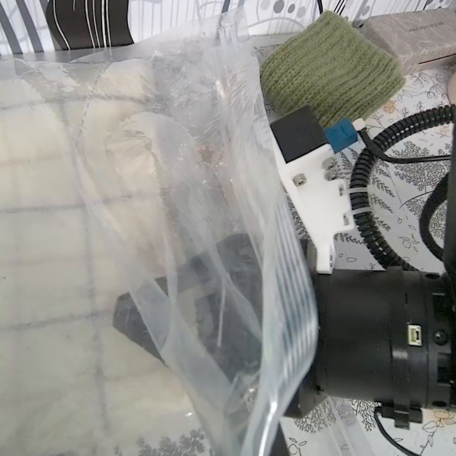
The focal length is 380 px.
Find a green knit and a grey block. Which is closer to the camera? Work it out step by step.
Green knit: pixel (330, 71), depth ≈ 34.5 cm
Grey block: pixel (427, 38), depth ≈ 43.4 cm
Compare the depths: 34.5 < 43.4
Closer: green knit
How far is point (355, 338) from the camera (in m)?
0.158
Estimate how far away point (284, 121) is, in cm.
21.1
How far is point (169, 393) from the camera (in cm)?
23.0
